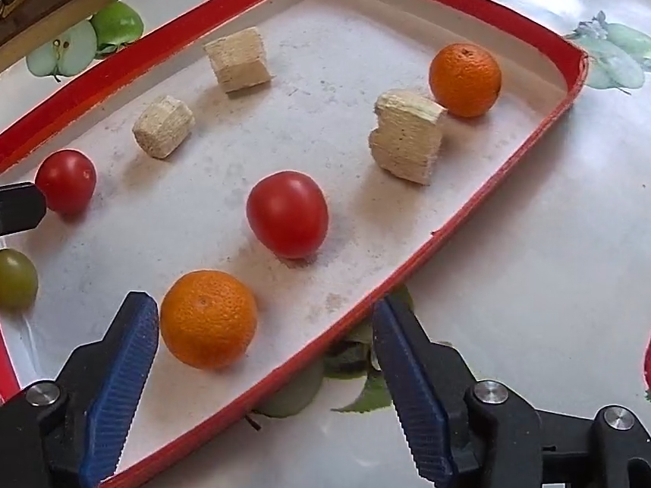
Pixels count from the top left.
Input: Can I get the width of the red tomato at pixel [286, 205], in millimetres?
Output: 31 mm wide.
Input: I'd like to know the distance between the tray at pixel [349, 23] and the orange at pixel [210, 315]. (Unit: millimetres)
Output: roughly 211 mm
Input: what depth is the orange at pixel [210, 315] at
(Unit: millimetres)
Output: 149 mm or so.
